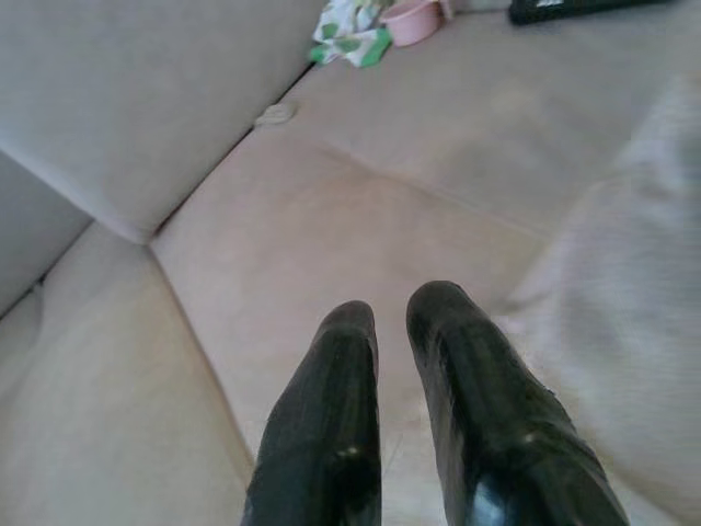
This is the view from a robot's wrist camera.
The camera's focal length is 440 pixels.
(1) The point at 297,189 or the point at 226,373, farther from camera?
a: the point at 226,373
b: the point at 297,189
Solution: b
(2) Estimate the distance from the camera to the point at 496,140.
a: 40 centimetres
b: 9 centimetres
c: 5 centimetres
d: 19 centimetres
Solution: a
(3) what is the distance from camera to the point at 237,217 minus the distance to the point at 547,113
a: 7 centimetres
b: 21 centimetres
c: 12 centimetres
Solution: b
